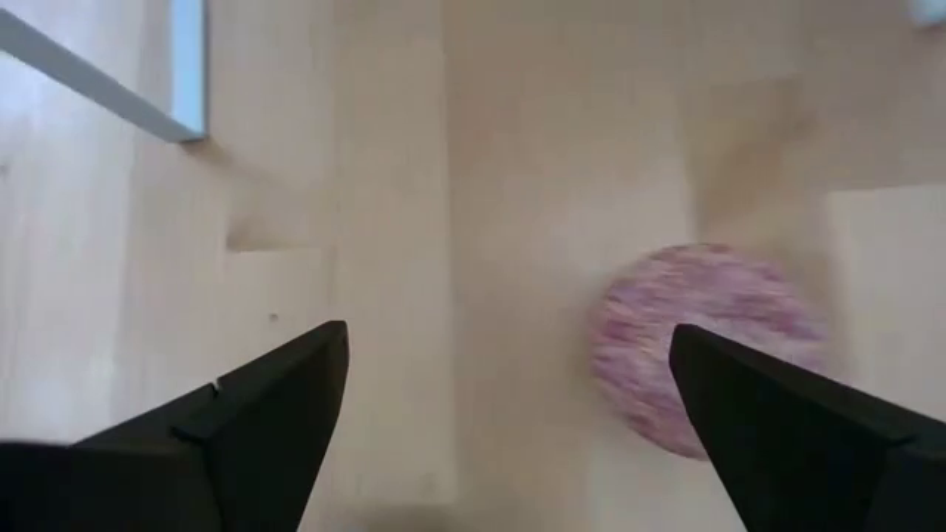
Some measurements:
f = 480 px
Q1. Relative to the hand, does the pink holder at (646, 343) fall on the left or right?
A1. right

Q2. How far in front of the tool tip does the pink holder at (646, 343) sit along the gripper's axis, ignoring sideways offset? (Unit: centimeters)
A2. 3.2

